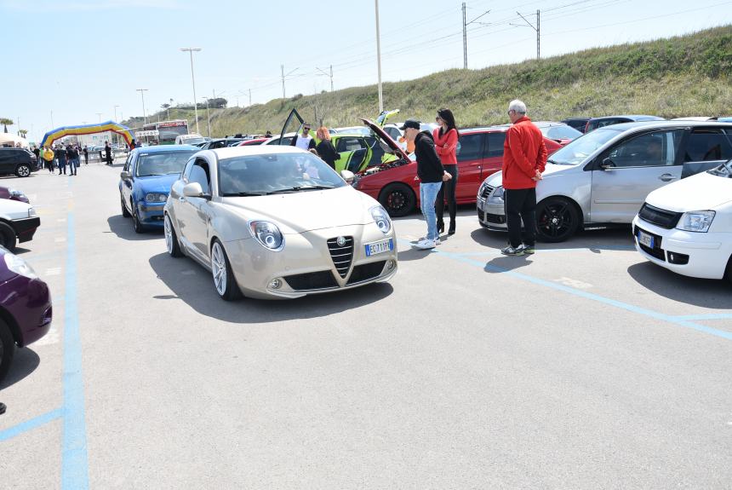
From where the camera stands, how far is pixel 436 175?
8.55 meters

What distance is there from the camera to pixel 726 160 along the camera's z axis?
771 cm

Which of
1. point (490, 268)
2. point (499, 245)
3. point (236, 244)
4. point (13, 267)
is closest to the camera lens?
point (13, 267)

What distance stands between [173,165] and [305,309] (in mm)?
7561

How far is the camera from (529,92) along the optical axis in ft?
155

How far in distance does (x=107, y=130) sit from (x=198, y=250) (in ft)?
154

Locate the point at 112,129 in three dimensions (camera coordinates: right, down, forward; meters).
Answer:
(-19.94, -9.05, 48.69)

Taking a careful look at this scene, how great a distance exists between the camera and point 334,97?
3083 inches

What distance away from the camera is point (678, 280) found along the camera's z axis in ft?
21.7

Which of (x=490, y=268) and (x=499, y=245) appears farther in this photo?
(x=499, y=245)

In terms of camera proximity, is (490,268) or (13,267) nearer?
(13,267)

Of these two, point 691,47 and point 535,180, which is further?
point 691,47

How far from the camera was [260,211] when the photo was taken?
20.5ft

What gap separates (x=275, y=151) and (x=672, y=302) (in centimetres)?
469

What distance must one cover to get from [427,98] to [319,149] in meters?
48.6

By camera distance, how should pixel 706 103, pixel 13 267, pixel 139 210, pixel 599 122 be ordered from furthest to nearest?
pixel 706 103 → pixel 599 122 → pixel 139 210 → pixel 13 267

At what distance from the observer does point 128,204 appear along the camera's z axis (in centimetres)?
1276

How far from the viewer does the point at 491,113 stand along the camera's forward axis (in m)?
45.7

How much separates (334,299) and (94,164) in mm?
53265

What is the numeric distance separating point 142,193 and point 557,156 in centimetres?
719

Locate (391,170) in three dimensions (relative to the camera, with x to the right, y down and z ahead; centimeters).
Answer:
(48, -140, 1170)

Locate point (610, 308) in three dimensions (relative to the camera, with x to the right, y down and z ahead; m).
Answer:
(2.27, 0.58, 5.72)

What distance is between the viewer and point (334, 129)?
2031cm
